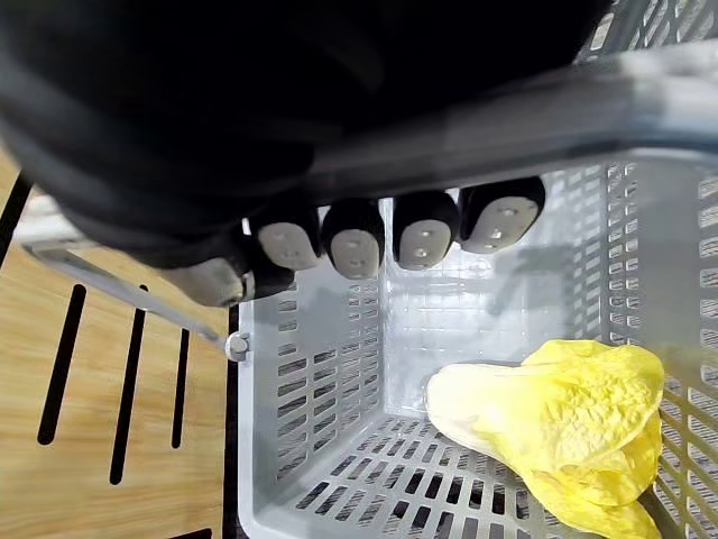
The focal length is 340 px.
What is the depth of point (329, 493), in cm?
23.6
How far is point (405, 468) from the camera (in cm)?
25.9
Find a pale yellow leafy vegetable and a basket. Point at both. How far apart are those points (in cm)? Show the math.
Pale yellow leafy vegetable: at (569, 418), depth ≈ 21.4 cm
Basket: at (344, 459), depth ≈ 27.3 cm
Gap in the image plane ≈ 15.4 cm
Depth gap = 27.3 − 21.4 = 5.9 cm
Total distance = √(gap in the image plane² + depth gap²) = √(15.4² + 5.9²) = 16.5 cm
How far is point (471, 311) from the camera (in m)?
0.345
